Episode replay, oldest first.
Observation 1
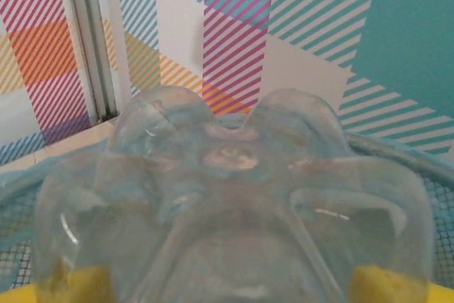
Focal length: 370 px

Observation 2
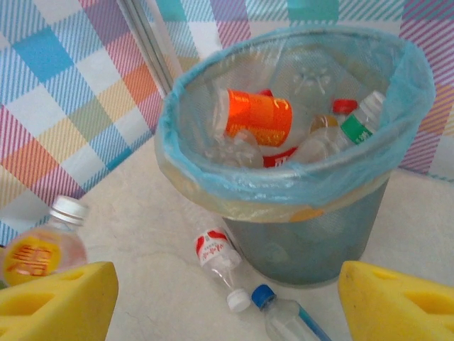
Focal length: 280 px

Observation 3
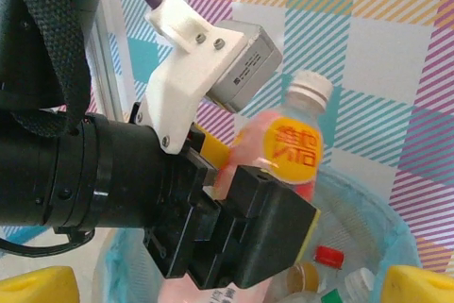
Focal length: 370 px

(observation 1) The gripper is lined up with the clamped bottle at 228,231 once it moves 0.1 cm left and 2.7 cm up.
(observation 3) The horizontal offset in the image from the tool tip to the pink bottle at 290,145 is 3.6 cm right.
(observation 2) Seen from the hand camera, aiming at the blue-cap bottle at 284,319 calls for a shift down.
